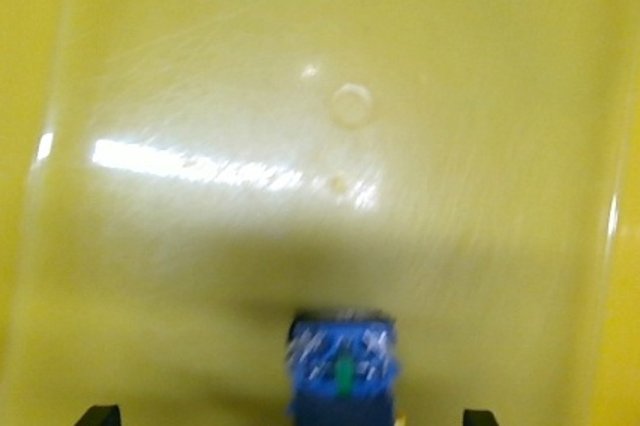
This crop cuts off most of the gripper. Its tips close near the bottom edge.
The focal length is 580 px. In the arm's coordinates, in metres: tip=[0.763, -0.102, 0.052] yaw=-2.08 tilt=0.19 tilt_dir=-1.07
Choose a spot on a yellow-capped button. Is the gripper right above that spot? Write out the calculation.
Yellow-capped button: at (342, 410)
Going straight down, the gripper lands at: (293, 400)
Offset right in the picture ≈ 0.015 m
Offset up in the picture ≈ -0.003 m
Picture right, in the arm's axes = (cos(yaw), sin(yaw)) = (cos(-2.08), sin(-2.08)) = (-0.487, -0.873)
Picture up, in the arm's axes = (-sin(yaw), cos(yaw)) = (0.873, -0.487)
Move = offset right × picture right + offset up × picture up = 0.015 × (-0.487, -0.873) + (-0.003) × (0.873, -0.487) = (-0.010, -0.012) m
Target = tip + move = (0.763, -0.102) + (-0.010, -0.012) = (0.753, -0.114) m
Distance to move = √((-0.010)² + (-0.012)²) = 0.016 m
Lined up (within 0.02 m)? 0.016 < 0.02, so yes
